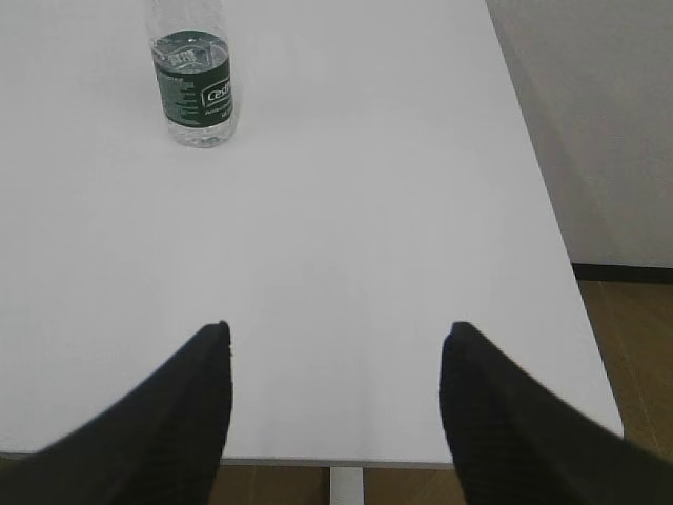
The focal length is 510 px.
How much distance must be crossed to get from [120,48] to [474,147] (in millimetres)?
370

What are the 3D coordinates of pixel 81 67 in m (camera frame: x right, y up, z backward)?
(-0.250, 0.161, -0.506)

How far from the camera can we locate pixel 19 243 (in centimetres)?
38.6

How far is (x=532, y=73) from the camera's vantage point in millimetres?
826

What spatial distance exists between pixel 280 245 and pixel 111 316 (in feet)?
0.427

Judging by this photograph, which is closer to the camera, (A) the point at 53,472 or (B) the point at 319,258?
(A) the point at 53,472

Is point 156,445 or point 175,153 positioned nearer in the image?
point 156,445

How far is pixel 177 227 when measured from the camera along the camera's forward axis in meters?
0.409

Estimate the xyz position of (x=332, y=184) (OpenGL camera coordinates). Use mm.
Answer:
(-6, 43, -453)

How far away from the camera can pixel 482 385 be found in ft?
0.302

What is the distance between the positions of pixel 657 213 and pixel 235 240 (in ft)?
3.476

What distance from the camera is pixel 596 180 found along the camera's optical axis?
3.428 ft

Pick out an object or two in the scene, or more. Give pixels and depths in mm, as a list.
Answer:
- white table (368,210): 439 mm

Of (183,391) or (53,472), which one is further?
(183,391)

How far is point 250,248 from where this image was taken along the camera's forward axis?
1.327 feet

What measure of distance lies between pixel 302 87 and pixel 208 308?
26.0 centimetres

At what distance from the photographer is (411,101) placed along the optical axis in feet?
1.738

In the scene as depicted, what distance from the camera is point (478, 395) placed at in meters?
0.093
